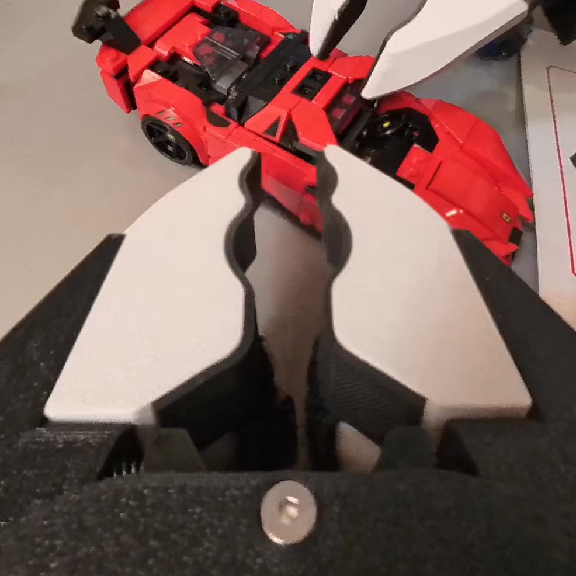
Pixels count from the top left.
depth of the point at <486, 205>
a) 0.163 m
b) 0.102 m
-> a
What's the depth to the point at <109, 340>?
a) 0.036 m
b) 0.166 m
c) 0.077 m
d) 0.017 m
-> c
Is the point at <332, 159> or the point at <318, 504> the nearer one?
a) the point at <332, 159>
b) the point at <318, 504>
-> b
What distance is the point at <569, 150> from the camera at?
a) 0.204 m
b) 0.355 m
-> a
How far back from the lens is the point at <533, 6>?
a) 0.217 m
b) 0.068 m
c) 0.121 m
-> c
